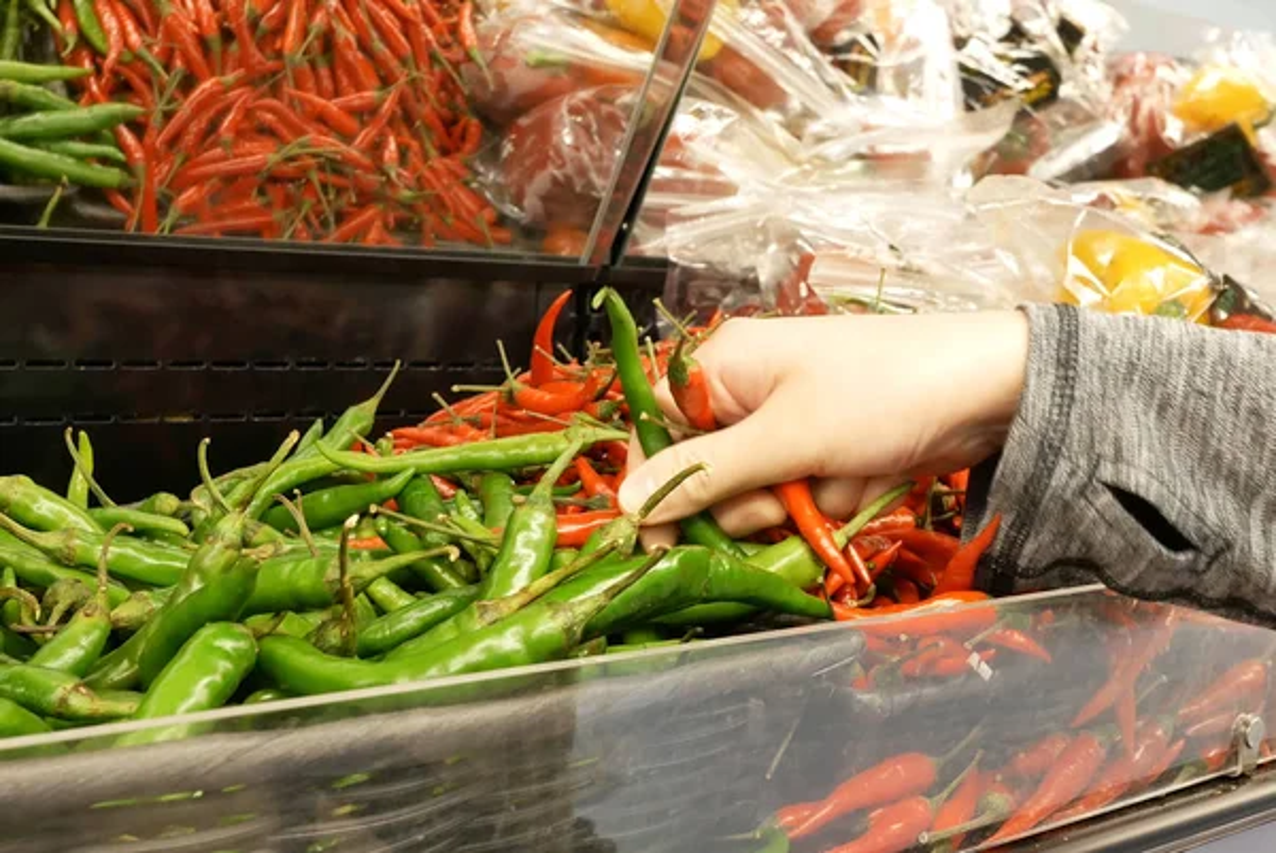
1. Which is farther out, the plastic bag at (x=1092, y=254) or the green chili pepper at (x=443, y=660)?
My answer is the plastic bag.
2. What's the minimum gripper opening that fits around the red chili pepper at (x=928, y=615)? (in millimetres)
Looks like 11 mm.
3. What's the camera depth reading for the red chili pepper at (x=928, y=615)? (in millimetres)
Roughly 577 mm.
